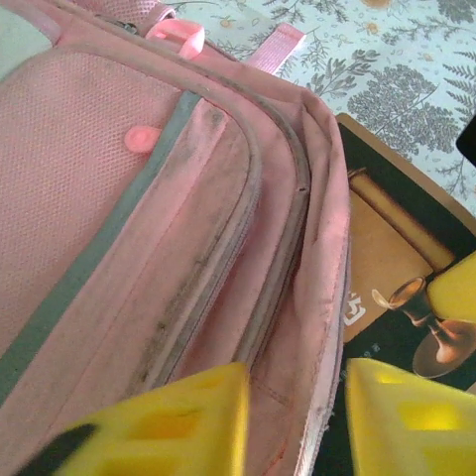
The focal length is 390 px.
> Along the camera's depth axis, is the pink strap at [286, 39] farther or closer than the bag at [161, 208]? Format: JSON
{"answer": "farther"}
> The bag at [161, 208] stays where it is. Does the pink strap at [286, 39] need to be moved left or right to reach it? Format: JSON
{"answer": "left"}
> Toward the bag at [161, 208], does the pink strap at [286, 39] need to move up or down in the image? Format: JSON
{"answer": "down"}
